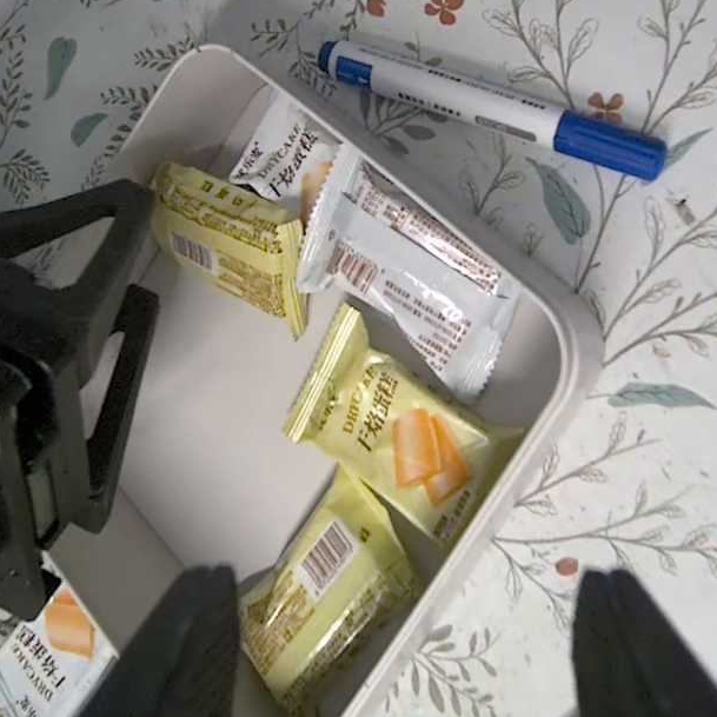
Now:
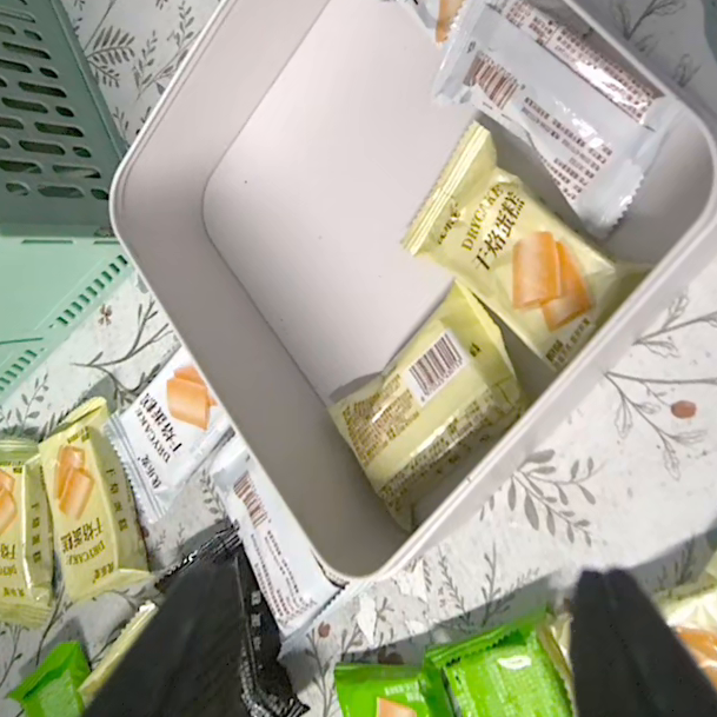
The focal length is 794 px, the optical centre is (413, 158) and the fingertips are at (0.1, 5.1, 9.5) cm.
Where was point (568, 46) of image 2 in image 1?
[420, 229]
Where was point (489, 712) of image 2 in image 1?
out of view
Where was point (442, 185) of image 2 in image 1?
[318, 369]
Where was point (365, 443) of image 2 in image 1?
[262, 649]
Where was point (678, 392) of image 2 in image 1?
[560, 550]
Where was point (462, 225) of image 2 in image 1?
[341, 409]
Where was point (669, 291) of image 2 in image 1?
[543, 450]
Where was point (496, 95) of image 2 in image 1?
[358, 281]
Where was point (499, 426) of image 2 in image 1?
[396, 611]
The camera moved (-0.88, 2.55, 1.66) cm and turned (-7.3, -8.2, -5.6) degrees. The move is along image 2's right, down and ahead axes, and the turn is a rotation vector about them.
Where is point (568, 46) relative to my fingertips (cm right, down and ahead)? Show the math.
Same point in image 1: (420, 229)
Lens distortion: small, but non-square pixels can throw off triangulation
Depth ≈ 26.5 cm
Right of the camera ≈ 5.2 cm
Down from the camera ≈ -3.5 cm
Offset = (right, down, depth) - fingertips = (5.2, -3.5, 26.5) - (0.1, 5.1, 9.5) = (5.1, -8.6, 17.0) cm
Would closing now pinch that exact spot? no
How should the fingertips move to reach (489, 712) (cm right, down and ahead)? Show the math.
Same point in image 1: out of view, so can't triangulate
Depth ≈ 27.8 cm
Right of the camera ≈ 2.7 cm
Down from the camera ≈ 18.2 cm
Offset = (right, down, depth) - fingertips = (2.7, 18.2, 27.8) - (0.1, 5.1, 9.5) = (2.6, 13.1, 18.3) cm
Would closing now pinch that exact spot? no
